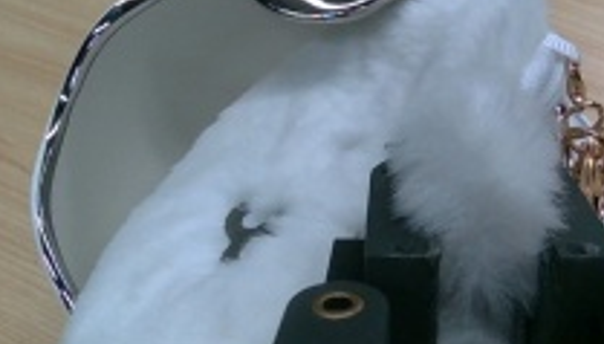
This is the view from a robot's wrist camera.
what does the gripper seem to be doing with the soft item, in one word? grasping
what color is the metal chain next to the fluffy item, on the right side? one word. gold
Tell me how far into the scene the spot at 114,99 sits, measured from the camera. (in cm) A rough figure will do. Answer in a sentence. The depth of the spot at 114,99 is 18 centimeters.
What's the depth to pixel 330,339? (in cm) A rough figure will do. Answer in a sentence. In this image, the depth of pixel 330,339 is roughly 7 centimeters.
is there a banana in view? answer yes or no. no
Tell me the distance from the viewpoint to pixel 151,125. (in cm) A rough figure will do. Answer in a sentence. The z-distance from the camera to pixel 151,125 is 20 centimeters.
